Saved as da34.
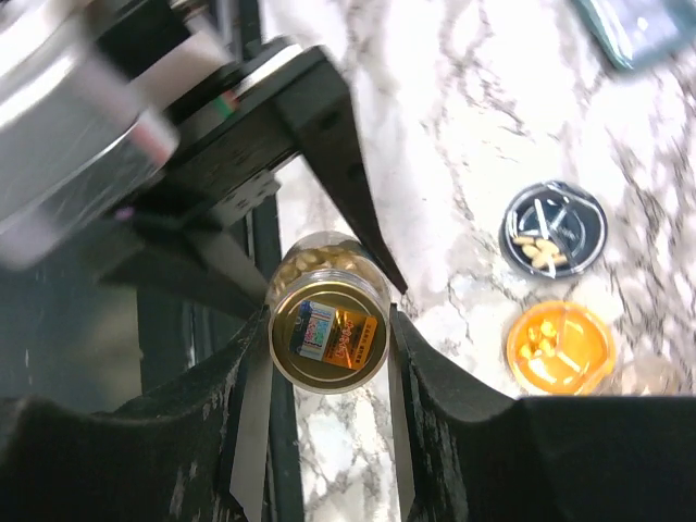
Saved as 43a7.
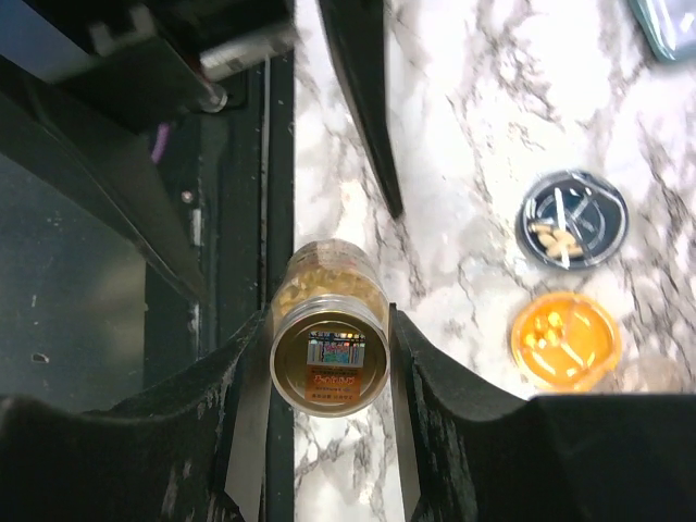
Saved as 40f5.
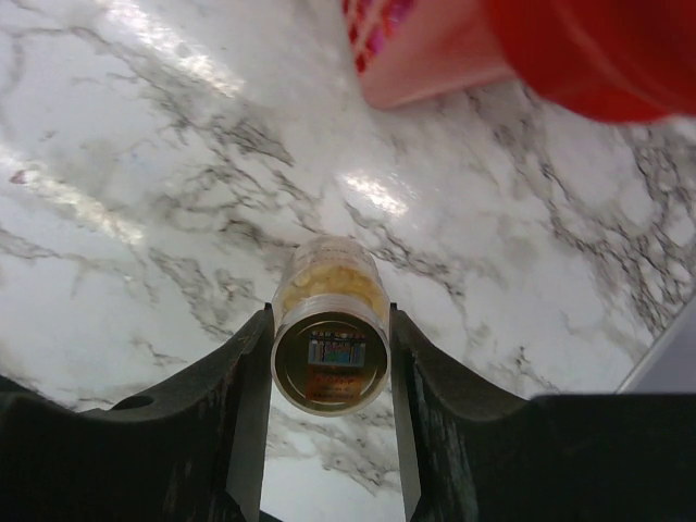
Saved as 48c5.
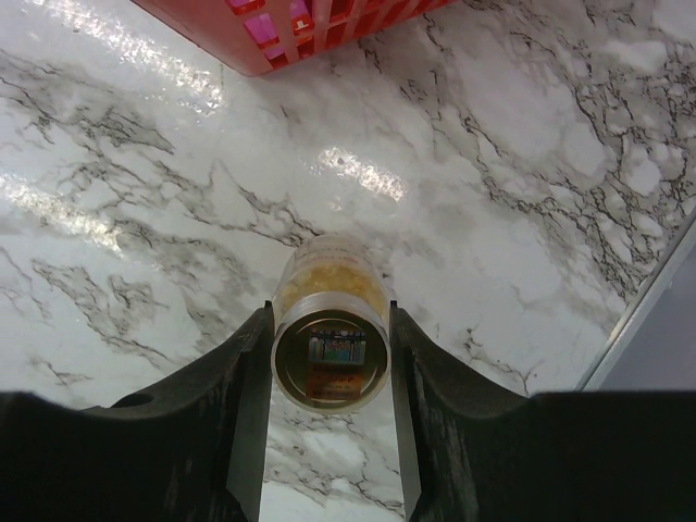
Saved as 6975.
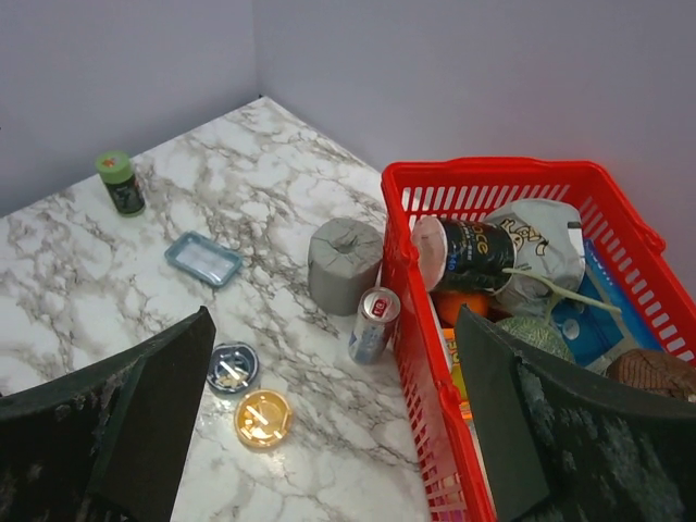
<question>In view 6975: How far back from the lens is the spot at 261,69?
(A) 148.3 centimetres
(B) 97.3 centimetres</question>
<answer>(B) 97.3 centimetres</answer>
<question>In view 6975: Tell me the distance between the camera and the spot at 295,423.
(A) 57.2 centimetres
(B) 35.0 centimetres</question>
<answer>(A) 57.2 centimetres</answer>
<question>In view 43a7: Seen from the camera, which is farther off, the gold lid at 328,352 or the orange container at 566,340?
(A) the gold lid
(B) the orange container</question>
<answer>(B) the orange container</answer>
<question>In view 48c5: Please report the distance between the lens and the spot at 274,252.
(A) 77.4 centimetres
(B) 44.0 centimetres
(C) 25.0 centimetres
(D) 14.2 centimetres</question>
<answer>(C) 25.0 centimetres</answer>
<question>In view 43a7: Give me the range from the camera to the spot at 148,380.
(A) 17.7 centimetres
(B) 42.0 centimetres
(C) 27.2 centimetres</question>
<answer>(B) 42.0 centimetres</answer>
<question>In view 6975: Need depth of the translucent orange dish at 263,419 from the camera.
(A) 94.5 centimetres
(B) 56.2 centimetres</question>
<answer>(B) 56.2 centimetres</answer>
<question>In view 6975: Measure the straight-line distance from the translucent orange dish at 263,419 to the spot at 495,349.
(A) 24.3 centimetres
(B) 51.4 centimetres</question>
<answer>(B) 51.4 centimetres</answer>
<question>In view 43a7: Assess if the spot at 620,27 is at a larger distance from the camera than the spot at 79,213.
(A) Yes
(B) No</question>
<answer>(B) No</answer>
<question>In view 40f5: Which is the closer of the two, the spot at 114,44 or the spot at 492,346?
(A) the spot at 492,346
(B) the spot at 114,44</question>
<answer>(B) the spot at 114,44</answer>
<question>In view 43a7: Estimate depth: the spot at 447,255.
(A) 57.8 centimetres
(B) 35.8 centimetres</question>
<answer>(B) 35.8 centimetres</answer>
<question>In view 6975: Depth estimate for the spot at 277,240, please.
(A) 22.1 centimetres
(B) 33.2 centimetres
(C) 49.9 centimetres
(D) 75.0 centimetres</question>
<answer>(D) 75.0 centimetres</answer>
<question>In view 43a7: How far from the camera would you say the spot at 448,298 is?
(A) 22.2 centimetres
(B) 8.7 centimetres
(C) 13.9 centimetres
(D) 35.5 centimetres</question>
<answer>(D) 35.5 centimetres</answer>
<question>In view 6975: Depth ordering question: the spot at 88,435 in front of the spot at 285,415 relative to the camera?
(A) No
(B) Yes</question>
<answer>(B) Yes</answer>
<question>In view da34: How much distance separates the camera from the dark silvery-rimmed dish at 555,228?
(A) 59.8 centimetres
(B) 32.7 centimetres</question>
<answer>(B) 32.7 centimetres</answer>
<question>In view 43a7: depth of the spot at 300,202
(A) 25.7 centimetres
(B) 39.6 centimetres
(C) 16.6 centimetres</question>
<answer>(B) 39.6 centimetres</answer>
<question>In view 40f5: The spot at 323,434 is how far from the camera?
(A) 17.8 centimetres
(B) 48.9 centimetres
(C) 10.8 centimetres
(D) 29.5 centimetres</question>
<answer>(D) 29.5 centimetres</answer>
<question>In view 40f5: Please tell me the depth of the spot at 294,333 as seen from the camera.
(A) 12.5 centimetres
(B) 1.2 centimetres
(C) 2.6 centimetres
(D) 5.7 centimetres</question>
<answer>(A) 12.5 centimetres</answer>
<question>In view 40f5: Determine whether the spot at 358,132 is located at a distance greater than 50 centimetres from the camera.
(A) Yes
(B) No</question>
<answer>(B) No</answer>
